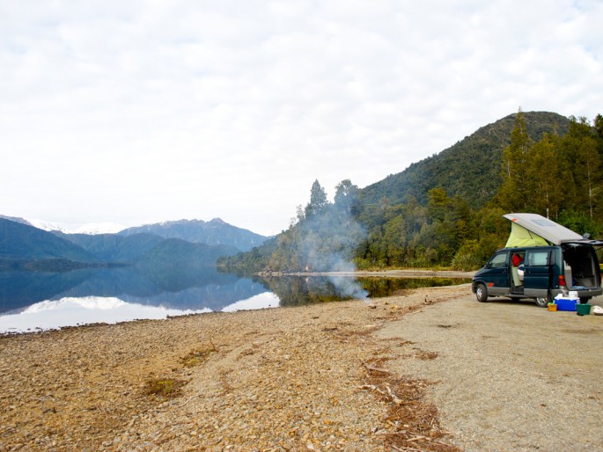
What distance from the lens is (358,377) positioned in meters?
7.44

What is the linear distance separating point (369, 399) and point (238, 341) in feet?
33.9

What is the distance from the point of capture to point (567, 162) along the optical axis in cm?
4799

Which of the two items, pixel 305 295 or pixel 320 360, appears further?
pixel 305 295

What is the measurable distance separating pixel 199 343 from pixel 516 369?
12.9m

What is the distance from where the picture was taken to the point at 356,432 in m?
5.14

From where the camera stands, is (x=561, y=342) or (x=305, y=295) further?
(x=305, y=295)

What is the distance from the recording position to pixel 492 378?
21.8 ft

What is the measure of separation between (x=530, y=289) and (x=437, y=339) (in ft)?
26.3

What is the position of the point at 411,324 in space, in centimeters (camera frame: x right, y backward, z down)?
(407, -1336, 364)

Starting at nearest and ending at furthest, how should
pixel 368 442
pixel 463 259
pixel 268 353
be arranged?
pixel 368 442 → pixel 268 353 → pixel 463 259

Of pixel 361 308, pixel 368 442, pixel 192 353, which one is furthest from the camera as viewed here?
pixel 361 308

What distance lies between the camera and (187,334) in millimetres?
18801

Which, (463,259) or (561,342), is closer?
(561,342)

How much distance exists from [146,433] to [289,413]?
273 centimetres

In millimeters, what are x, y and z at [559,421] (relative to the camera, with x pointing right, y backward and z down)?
(3473, -4862, 2641)

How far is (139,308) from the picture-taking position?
4116 centimetres

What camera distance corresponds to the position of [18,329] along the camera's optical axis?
26.5m

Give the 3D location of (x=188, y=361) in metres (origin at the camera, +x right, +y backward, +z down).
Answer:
(-3.98, -12.75, 4.82)

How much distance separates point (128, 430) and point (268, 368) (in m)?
3.31

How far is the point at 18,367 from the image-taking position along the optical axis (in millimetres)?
12836

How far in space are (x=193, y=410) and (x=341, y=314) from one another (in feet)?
41.9

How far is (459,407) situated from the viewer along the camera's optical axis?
18.3 ft
